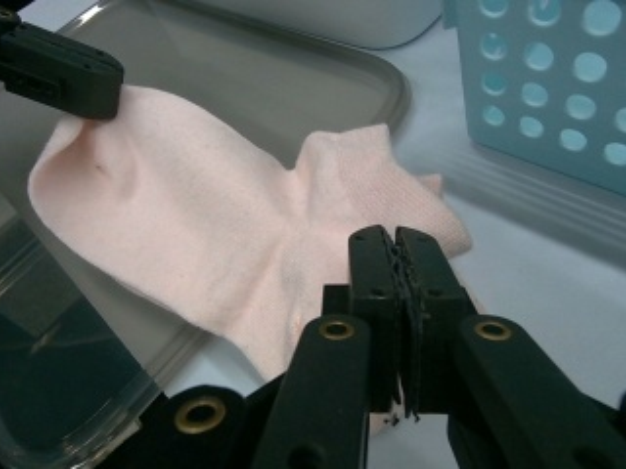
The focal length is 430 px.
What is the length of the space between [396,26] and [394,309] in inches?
7.35

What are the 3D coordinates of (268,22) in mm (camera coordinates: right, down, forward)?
(-27, -136, 274)

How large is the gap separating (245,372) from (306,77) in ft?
0.527

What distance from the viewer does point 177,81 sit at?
0.906 ft

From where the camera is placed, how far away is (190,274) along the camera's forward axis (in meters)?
0.144

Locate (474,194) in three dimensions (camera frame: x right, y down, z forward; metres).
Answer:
(0.065, -0.016, 0.165)

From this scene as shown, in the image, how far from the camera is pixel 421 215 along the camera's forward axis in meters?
0.109

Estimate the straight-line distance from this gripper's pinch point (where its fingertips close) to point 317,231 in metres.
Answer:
0.020

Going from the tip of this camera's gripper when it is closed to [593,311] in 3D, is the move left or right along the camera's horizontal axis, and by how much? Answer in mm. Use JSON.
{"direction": "right", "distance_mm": 71}

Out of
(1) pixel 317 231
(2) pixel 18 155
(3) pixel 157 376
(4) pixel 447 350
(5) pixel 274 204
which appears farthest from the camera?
(2) pixel 18 155

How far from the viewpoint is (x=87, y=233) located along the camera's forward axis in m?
0.174

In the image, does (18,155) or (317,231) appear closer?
(317,231)

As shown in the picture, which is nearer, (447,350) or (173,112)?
(447,350)

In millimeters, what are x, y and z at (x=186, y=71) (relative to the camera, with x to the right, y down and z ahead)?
(-80, -104, 278)

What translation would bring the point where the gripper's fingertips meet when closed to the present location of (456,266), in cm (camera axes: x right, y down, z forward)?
(3.4, 0.3, 4.0)

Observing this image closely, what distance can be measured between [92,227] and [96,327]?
4.5 cm

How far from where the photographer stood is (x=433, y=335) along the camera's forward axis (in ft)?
0.243

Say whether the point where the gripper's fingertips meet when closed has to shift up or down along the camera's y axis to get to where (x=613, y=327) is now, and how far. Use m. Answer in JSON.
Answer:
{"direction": "down", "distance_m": 0.021}

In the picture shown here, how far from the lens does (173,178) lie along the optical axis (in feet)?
0.542

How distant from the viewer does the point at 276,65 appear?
25.2 centimetres

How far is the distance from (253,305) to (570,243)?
0.362 ft

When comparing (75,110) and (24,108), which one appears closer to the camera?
(75,110)

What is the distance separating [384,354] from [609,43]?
101mm

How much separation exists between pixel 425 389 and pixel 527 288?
8.2 centimetres

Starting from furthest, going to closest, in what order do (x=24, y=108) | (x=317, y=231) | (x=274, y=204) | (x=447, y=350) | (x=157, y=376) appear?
(x=24, y=108) > (x=157, y=376) > (x=274, y=204) > (x=317, y=231) > (x=447, y=350)

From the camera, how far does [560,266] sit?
139 mm

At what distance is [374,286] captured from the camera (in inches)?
3.12
